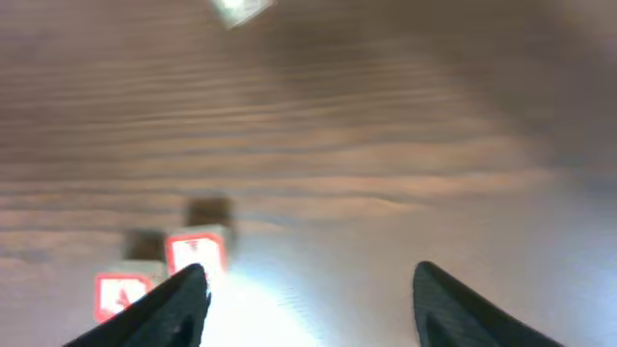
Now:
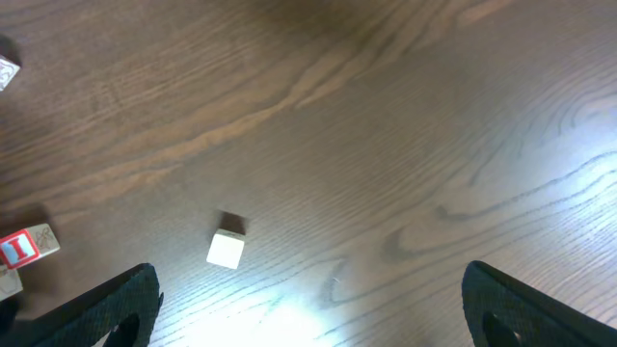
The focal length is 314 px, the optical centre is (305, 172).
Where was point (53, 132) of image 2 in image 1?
[274, 105]
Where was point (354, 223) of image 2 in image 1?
out of view
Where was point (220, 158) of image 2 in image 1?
[471, 214]
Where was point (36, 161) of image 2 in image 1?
[239, 136]
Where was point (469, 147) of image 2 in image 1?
out of view
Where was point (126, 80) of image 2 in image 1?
[390, 68]
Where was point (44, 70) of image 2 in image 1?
[293, 20]
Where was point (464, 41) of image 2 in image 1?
out of view
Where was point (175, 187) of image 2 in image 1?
[402, 233]
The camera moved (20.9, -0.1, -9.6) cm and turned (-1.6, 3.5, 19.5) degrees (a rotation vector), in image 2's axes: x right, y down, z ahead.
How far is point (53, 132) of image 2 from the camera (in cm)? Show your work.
Match in image 1: (274, 105)
Lens distortion: small
Corrected for the turn = (274, 105) rotated by (1.6, -3.5, -19.5) degrees = (232, 113)
Disparity in x = 232 − 53 = 179 px
Pixels from centre = 232 − 305 = -73 px
Depth = (focal length × move right − pixels from centre × move ahead) ÷ disparity = (314 × 20.9 − (-73) × (-9.6)) ÷ 179 = (6562.6 − 700.8) ÷ 179 = 5861.8 ÷ 179 = 32.7 cm
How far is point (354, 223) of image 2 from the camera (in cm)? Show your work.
Match in image 1: out of view, so can't triangulate
Depth by eye ≈ 36.4 cm
